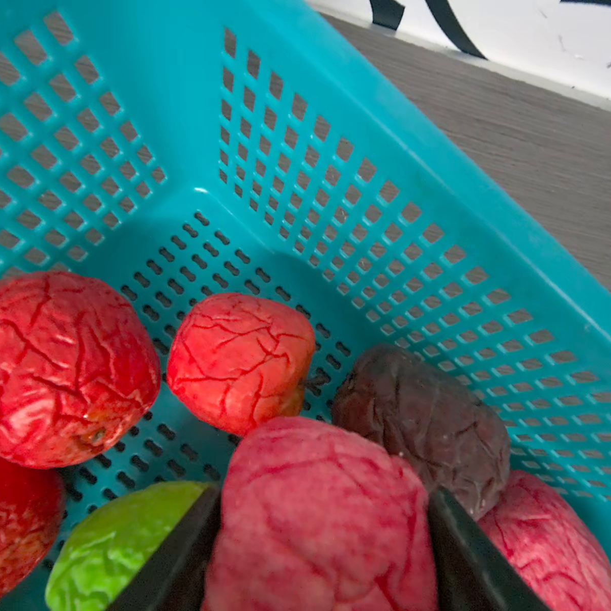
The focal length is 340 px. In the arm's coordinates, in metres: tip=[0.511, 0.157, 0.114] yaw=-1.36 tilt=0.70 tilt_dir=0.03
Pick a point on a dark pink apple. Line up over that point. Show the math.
Dark pink apple: at (320, 539)
Going straight down, the gripper lands at: (336, 502)
Error right in the image ≈ -0.007 m
Error up in the image ≈ 0.000 m
Image right, in the arm's axes = (cos(yaw), sin(yaw)) = (cos(-1.36), sin(-1.36)) = (0.209, -0.978)
Image up, in the arm's axes = (-sin(yaw), cos(yaw)) = (0.978, 0.209)
Move = error right * image right + error up * image up = -0.007 * (0.209, -0.978) + 0.000 * (0.978, 0.209) = (-0.001, 0.007) m
Target = tip + move = (0.511, 0.157) + (-0.001, 0.007) = (0.510, 0.164) m
Distance to move = sqrt((-0.001)^2 + 0.007^2) = 0.007 m
Lined up before moving (within 0.02 m)? 0.007 < 0.02, so yes
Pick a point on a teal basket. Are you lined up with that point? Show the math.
Teal basket: at (177, 106)
Going straight down, the gripper lands at: (336, 502)
Error right in the image ≈ -0.066 m
Error up in the image ≈ 0.141 m
Image right, in the arm's axes = (cos(yaw), sin(yaw)) = (cos(-1.36), sin(-1.36)) = (0.209, -0.978)
Image up, in the arm's axes = (-sin(yaw), cos(yaw)) = (0.978, 0.209)
Move = error right * image right + error up * image up = -0.066 * (0.209, -0.978) + 0.141 * (0.978, 0.209) = (0.124, 0.094) m
Target = tip + move = (0.511, 0.157) + (0.124, 0.094) = (0.635, 0.251) m
Distance to move = sqrt(0.124^2 + 0.094^2) = 0.156 m
Lined up (within 0.02 m)? 0.156 >= 0.02, so no
